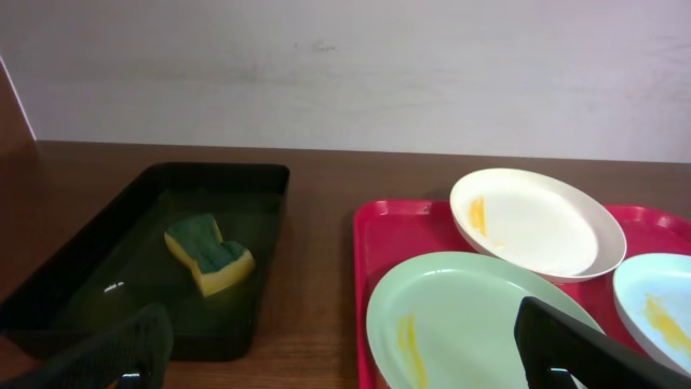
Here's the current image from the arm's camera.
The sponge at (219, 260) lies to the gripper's left.
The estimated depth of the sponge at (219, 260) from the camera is 327 mm.
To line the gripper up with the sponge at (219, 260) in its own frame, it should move 118 mm to the left and 127 mm down.
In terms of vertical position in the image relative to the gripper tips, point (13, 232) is further up.
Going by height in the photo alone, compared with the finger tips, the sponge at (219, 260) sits higher.
